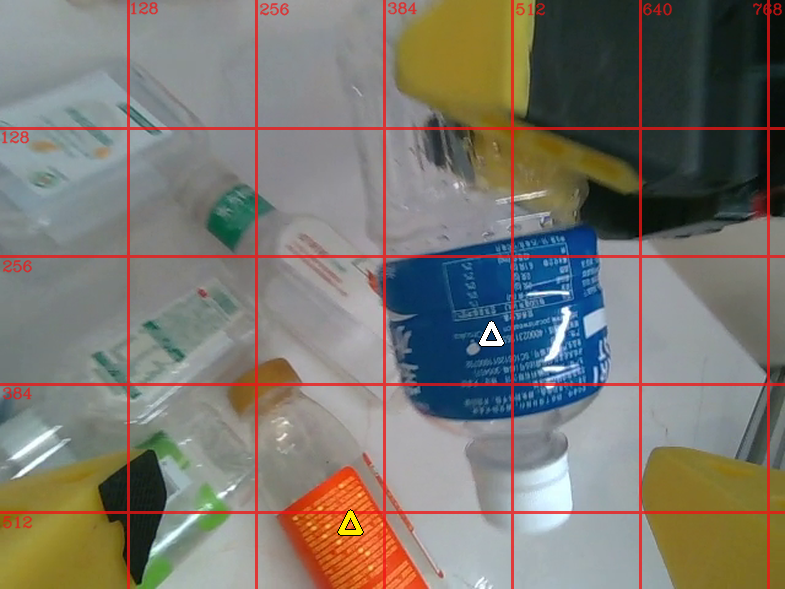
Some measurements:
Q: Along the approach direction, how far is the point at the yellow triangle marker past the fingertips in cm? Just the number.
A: 9.3
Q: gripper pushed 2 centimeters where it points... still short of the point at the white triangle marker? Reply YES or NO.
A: YES
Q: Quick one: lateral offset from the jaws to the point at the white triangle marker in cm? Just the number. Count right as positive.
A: 2.3
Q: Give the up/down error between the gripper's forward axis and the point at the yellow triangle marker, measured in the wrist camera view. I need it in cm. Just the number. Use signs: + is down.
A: 12.9
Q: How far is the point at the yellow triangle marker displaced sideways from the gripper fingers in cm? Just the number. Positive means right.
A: -2.3
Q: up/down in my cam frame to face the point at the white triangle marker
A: up
